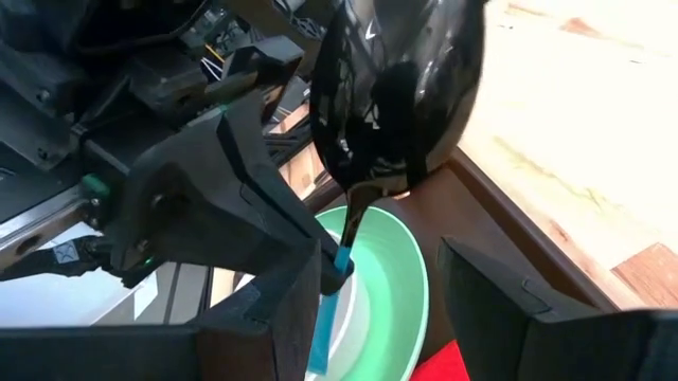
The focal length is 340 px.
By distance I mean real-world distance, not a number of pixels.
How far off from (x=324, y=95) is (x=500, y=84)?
1.317ft

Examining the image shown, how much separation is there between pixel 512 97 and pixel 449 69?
14.58 inches

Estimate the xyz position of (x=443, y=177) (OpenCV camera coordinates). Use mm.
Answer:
(113, -16, 397)

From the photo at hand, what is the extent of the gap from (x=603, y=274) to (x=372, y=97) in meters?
0.25

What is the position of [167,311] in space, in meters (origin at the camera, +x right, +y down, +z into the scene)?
(-1.279, 0.870, 2.453)

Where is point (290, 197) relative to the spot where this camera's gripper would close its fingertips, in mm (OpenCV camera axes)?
(-32, -16, 24)

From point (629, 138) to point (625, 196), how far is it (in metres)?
0.06

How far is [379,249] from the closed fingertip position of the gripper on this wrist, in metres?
0.27

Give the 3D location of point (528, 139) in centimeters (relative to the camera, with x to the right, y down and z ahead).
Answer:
(19.2, -5.5, 36.0)

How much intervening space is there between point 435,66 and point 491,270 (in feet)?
0.18

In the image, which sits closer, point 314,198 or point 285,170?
point 314,198

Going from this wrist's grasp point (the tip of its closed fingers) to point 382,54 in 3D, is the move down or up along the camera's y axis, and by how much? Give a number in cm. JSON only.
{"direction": "up", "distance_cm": 5.5}

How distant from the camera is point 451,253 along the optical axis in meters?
0.09

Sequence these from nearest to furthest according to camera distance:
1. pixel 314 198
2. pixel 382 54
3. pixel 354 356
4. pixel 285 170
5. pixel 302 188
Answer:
pixel 382 54, pixel 354 356, pixel 314 198, pixel 302 188, pixel 285 170

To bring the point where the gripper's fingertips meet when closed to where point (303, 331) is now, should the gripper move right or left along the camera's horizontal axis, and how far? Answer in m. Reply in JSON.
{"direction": "left", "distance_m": 0.020}

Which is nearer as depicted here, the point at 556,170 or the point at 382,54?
the point at 382,54

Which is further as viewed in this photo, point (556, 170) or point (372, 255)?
point (372, 255)

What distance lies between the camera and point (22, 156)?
10.3 centimetres

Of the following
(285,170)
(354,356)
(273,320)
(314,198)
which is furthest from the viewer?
(285,170)

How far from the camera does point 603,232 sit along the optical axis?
0.868 ft

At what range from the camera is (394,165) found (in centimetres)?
10.9

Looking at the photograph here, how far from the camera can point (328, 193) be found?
1.642ft

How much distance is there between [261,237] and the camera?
0.12m

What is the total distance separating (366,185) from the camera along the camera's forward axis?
0.379ft

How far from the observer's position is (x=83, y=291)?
288.6cm

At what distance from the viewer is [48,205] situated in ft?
0.31

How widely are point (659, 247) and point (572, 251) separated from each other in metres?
0.05
